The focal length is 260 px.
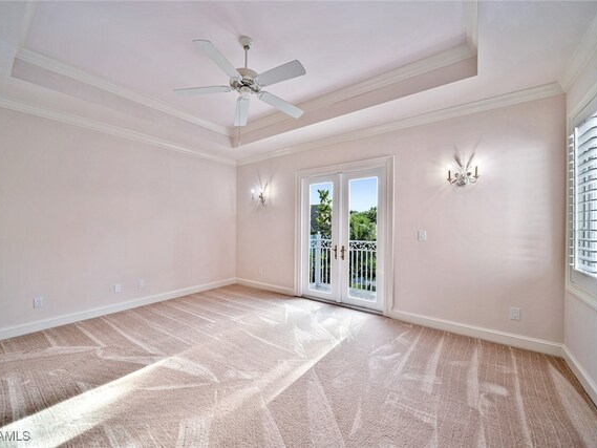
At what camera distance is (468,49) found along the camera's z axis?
2.53 m

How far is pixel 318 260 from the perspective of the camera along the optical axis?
15.1 ft

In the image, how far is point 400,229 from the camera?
143 inches

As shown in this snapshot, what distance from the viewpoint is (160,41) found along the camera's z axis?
2.41 metres

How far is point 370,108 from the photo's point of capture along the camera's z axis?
3214mm

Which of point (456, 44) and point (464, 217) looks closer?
point (456, 44)

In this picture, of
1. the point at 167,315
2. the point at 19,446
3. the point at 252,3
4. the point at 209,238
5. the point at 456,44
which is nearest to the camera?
the point at 19,446

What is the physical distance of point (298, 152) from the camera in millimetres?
4740

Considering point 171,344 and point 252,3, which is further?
point 171,344

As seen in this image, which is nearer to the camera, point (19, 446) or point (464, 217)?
point (19, 446)

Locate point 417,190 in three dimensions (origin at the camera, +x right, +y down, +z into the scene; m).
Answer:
(1.57, -0.45, 3.50)

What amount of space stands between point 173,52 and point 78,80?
1.29 metres

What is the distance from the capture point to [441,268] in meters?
3.33

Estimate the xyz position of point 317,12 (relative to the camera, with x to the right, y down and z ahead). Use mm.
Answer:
(148, -1710, 2108)

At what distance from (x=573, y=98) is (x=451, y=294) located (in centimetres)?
228

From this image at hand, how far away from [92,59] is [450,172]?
419 centimetres

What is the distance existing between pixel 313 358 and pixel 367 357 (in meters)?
0.55

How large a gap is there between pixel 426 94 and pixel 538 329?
108 inches

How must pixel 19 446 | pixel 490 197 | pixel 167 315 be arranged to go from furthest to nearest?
pixel 167 315, pixel 490 197, pixel 19 446

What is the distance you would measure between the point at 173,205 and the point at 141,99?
1.73m

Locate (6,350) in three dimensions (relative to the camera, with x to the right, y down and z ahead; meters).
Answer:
(-3.02, 1.31, 2.62)

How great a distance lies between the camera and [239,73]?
92.3 inches

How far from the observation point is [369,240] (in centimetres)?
400
